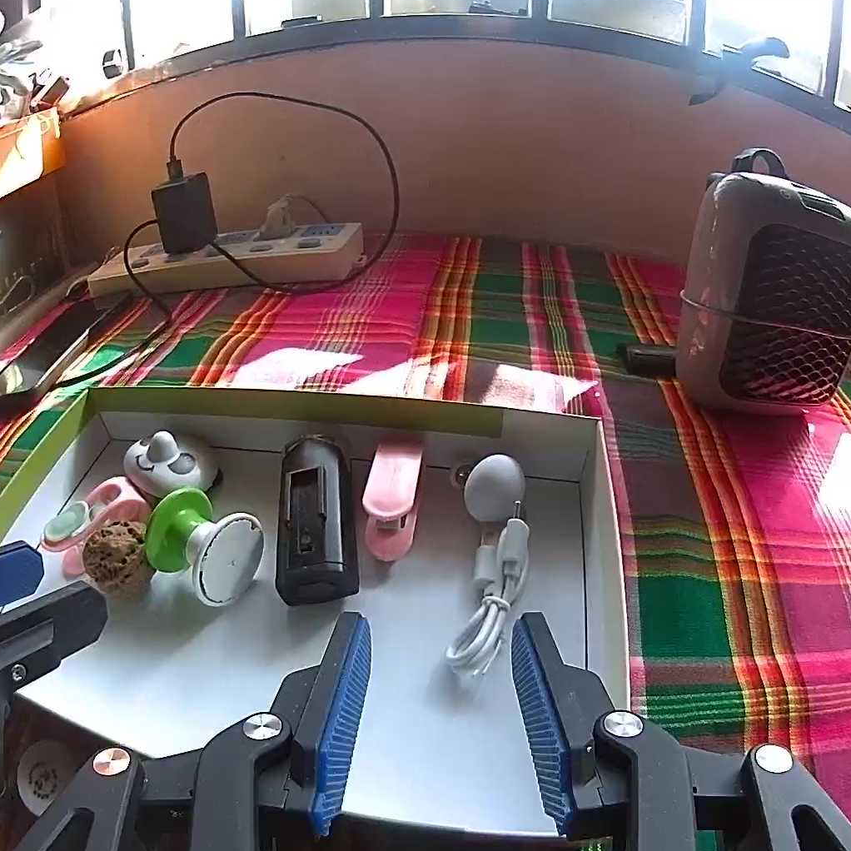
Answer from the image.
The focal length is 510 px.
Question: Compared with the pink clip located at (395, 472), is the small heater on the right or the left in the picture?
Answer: Right.

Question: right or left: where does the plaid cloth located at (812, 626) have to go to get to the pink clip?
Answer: Left.

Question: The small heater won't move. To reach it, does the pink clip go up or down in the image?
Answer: Up.

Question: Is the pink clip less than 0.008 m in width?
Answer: No.

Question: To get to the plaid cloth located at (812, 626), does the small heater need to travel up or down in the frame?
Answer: Down.

